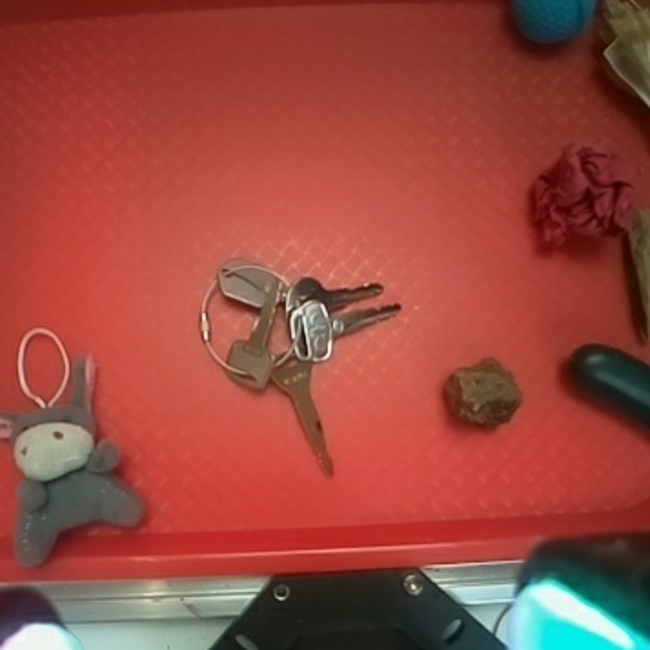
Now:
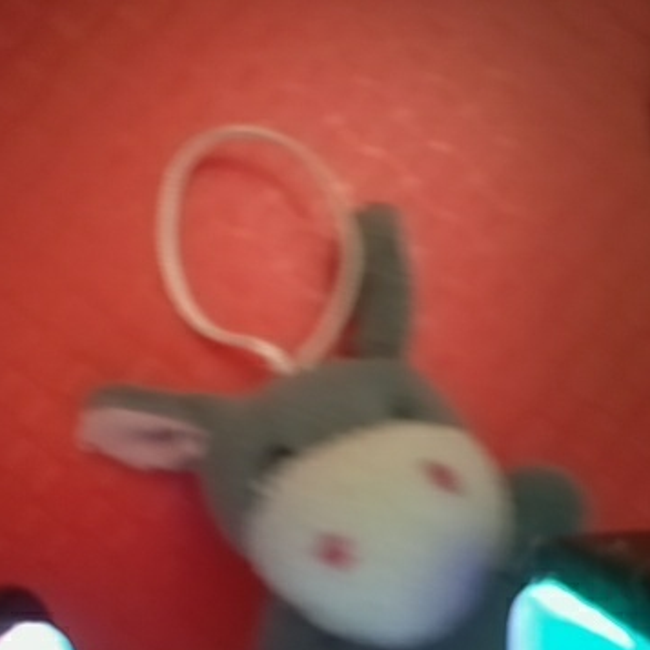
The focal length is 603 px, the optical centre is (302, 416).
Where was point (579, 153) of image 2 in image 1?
[164, 336]
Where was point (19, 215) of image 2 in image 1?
out of view
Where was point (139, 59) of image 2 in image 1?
[15, 302]
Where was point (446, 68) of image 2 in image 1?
[117, 307]
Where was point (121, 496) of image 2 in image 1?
out of view
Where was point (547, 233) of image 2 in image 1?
[150, 364]
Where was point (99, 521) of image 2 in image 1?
out of view
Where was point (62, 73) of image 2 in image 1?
out of view
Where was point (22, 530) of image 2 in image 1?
out of view
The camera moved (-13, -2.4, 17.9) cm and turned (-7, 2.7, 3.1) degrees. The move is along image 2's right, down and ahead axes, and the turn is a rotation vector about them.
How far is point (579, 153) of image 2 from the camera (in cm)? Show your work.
In image 1: (164, 336)
Lens distortion: too large to triangulate
Estimated depth ≈ 10.1 cm
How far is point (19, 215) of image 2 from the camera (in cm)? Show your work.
In image 1: out of view, so can't triangulate
Estimated depth ≈ 9.6 cm
